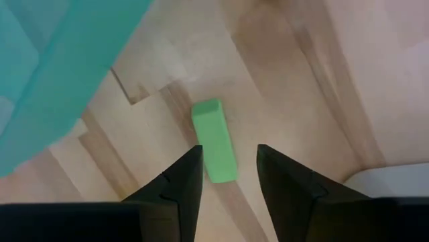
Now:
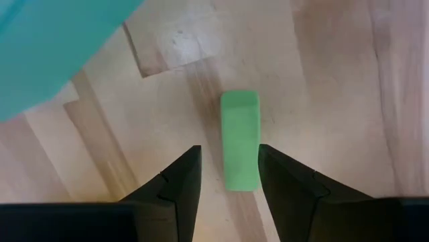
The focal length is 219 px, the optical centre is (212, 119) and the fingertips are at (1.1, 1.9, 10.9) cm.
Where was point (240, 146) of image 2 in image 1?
[214, 145]
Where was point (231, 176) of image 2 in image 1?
[213, 171]
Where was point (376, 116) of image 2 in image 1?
[319, 101]
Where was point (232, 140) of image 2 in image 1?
[207, 142]
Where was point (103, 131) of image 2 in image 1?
[109, 152]
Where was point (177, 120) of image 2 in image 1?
[163, 134]
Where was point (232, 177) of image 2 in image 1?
[214, 171]
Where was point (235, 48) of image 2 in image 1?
[195, 68]
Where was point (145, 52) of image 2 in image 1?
[129, 85]
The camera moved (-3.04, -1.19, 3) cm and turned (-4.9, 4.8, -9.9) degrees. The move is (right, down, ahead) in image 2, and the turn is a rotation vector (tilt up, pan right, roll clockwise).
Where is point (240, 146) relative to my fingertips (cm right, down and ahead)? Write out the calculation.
In image 1: (214, 145)
Lens distortion: small
Corrected for the turn = (214, 145) rotated by (4.9, -4.8, 9.9) degrees = (193, 125)
Disparity in x = 193 - 240 = -47 px
Pixels from centre = 193 - 212 = -19 px
Depth = (focal length * move right - pixels from centre * move ahead) / disparity = (219 * (-3.04) - (-19) * 3) / (-47) = (-665.76 - (-57)) / (-47) = -608.76 / (-47) = 13.0 cm
Right of the camera = (x - centre x) * depth / focal length = (240 - 212) * 13.0 / 219 = 1.7 cm
Down from the camera = (y - centre y) * depth / focal length = (146 - 119) * 13.0 / 219 = 1.6 cm
Offset = (right, down, depth) - fingertips = (1.7, 1.6, 13.0) - (1.1, 1.9, 10.9) = (0.6, -0.3, 2.1) cm
Would the fingertips close on that exact spot? no
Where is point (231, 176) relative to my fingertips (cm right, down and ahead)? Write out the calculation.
In image 1: (213, 171)
Lens distortion: small
Corrected for the turn = (213, 171) rotated by (4.9, -4.8, 9.9) degrees = (188, 150)
Disparity in x = 188 - 231 = -43 px
Pixels from centre = 188 - 212 = -24 px
Depth = (focal length * move right - pixels from centre * move ahead) / disparity = (219 * (-3.04) - (-24) * 3) / (-43) = (-665.76 - (-72)) / (-43) = -593.76 / (-43) = 13.8 cm
Right of the camera = (x - centre x) * depth / focal length = (231 - 212) * 13.8 / 219 = 1.2 cm
Down from the camera = (y - centre y) * depth / focal length = (176 - 119) * 13.8 / 219 = 3.6 cm
Offset = (right, down, depth) - fingertips = (1.2, 3.6, 13.8) - (1.1, 1.9, 10.9) = (0.1, 1.7, 2.9) cm
Would the fingertips close on that exact spot? no
